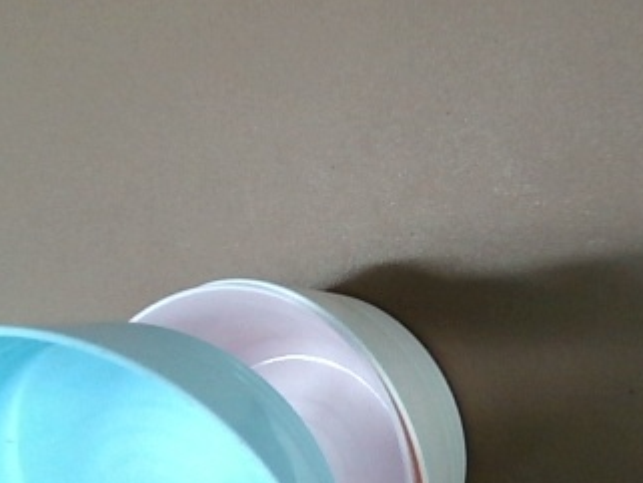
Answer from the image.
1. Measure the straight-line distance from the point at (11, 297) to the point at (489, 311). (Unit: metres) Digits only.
0.233
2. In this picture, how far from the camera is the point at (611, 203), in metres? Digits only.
0.203
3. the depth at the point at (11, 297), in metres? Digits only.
0.362
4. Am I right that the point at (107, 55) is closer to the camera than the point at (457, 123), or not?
no
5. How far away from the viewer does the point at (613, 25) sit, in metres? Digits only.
0.201
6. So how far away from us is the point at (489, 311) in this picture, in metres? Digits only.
0.226
